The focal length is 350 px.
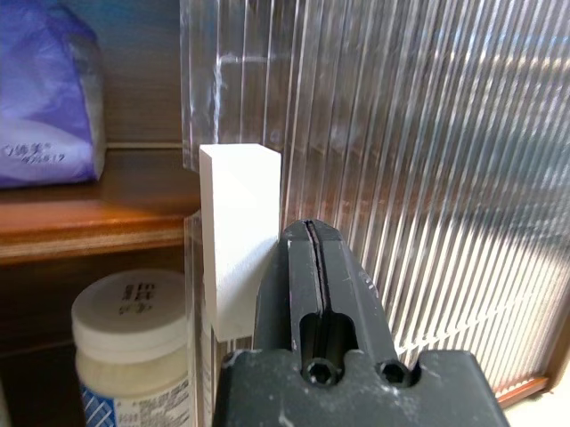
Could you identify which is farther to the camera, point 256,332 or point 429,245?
point 429,245

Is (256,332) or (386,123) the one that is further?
(386,123)

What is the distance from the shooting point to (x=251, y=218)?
0.09 m

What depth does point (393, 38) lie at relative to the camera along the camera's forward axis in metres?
0.14

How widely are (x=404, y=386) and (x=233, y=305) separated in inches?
1.99

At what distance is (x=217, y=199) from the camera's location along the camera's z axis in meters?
0.09

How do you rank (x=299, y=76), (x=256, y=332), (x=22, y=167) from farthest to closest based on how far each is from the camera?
1. (x=22, y=167)
2. (x=299, y=76)
3. (x=256, y=332)

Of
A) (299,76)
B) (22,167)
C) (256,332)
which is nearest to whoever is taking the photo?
(256,332)

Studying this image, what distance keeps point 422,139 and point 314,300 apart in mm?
127

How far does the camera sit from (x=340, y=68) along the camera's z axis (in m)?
0.13

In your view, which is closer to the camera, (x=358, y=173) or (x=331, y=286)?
(x=331, y=286)

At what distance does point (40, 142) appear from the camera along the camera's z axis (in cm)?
17.4

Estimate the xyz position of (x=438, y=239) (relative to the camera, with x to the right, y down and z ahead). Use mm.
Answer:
(91, 15, 207)

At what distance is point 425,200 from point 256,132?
0.366 feet

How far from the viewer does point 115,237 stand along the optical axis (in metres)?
0.15

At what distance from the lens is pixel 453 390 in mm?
57

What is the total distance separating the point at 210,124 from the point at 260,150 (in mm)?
25

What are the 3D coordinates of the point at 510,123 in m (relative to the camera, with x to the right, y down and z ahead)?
(0.125, -0.051, 0.192)

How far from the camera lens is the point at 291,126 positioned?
127 mm

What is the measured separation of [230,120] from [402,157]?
90mm

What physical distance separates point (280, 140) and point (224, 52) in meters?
0.03

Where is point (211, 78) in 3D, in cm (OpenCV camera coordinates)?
(-2.4, -4.3, 11.1)

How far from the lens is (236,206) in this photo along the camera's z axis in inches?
3.56
